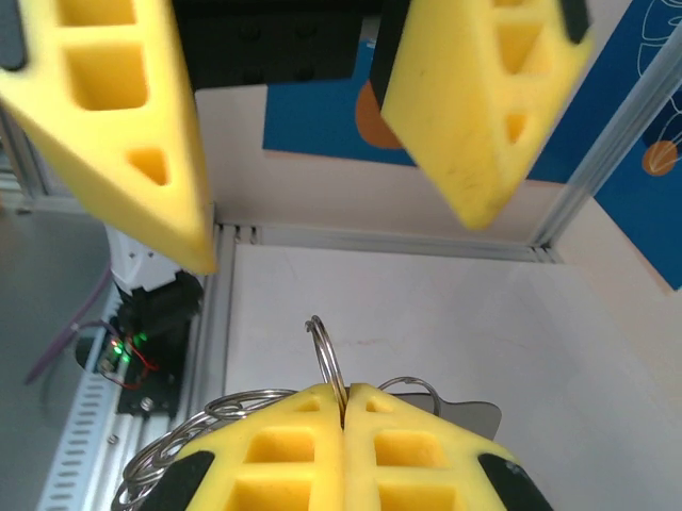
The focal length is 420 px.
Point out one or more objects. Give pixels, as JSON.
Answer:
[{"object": "thin grey metal keyring", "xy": [325, 353]}]

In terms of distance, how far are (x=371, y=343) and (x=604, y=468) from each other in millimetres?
361

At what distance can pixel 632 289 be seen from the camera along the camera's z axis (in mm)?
752

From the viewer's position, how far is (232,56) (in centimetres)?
11.8

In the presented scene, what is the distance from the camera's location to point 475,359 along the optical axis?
659mm

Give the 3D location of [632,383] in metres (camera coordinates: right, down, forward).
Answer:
(0.486, 0.213, 0.687)

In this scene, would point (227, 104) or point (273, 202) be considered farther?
point (273, 202)

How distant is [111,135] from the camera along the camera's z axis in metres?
0.059

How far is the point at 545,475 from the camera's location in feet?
1.793

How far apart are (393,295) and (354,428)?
0.658 meters

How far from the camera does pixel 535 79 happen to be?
0.076m

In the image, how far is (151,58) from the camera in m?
0.062

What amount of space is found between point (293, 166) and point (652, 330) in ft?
2.242

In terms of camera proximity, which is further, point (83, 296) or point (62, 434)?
point (83, 296)

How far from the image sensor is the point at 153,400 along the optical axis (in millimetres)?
506

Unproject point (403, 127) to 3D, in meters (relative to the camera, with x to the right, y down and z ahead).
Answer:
(0.017, -0.035, 0.113)

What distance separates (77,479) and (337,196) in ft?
1.918

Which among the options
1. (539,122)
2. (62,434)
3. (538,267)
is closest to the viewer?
(539,122)
